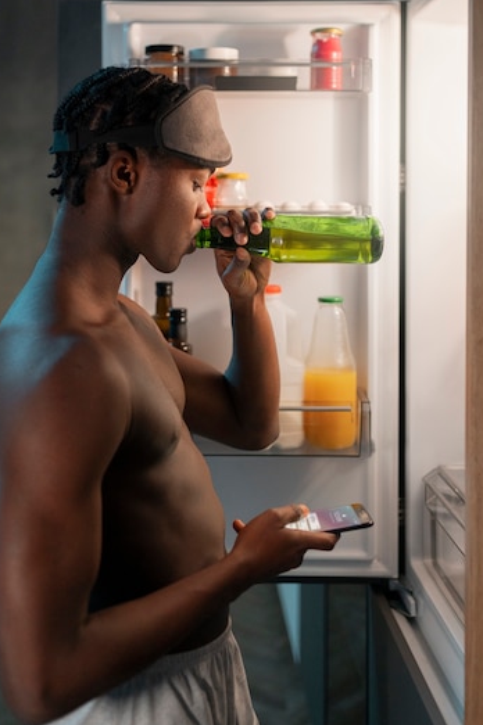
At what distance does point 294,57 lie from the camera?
1.95 meters

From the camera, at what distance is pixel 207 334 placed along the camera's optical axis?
202cm

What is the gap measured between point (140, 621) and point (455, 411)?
40.4 inches

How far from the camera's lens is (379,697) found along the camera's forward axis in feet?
6.71

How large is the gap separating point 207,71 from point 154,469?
2.84 ft

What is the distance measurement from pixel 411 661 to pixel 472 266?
0.81 meters

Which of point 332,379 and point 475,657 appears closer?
point 475,657

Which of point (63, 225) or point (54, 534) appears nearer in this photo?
point (54, 534)

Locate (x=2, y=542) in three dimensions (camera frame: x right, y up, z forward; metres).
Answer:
(-0.23, -0.17, 1.02)

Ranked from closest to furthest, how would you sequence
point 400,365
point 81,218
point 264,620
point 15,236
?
point 81,218 → point 400,365 → point 264,620 → point 15,236

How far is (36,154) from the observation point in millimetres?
4845

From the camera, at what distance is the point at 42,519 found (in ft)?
3.34

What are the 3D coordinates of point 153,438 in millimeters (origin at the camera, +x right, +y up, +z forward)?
(-100, -86, 1221)

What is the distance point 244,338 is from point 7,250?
3455 mm

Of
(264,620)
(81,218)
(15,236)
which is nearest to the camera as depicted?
(81,218)

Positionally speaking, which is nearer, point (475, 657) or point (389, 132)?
point (475, 657)

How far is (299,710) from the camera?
7.76ft

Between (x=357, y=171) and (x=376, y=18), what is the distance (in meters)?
0.27

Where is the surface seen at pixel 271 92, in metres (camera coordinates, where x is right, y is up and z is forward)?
(0.05, 0.48, 1.93)

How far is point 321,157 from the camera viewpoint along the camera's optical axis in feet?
6.47

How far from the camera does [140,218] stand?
1.26 m

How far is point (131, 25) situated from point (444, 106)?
578mm

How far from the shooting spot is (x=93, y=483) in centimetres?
106
